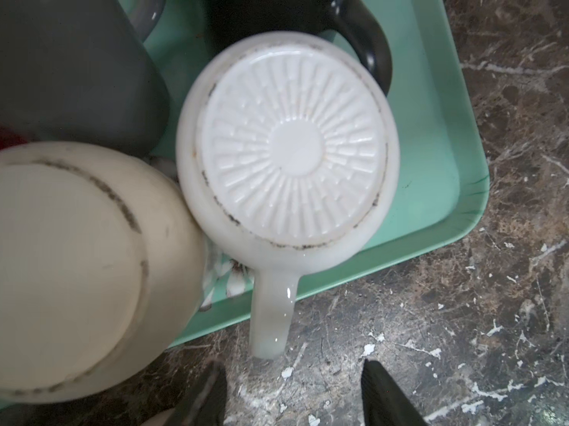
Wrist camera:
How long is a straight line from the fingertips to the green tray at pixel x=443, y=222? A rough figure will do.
Around 17 centimetres
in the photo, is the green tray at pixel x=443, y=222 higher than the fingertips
Yes
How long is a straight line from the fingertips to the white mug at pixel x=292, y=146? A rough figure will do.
Around 8 centimetres
